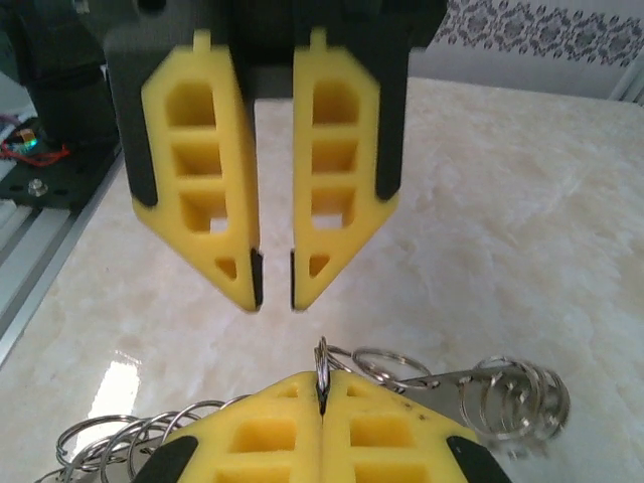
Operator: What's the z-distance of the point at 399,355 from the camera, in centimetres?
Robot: 26.5 cm
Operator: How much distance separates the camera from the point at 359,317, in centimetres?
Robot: 28.3 cm
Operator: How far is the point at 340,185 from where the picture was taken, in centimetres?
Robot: 9.3 cm
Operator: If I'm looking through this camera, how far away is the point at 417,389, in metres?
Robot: 0.236 m
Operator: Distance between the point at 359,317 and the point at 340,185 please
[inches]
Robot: 7.9 in
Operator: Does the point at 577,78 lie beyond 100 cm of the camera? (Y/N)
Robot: N
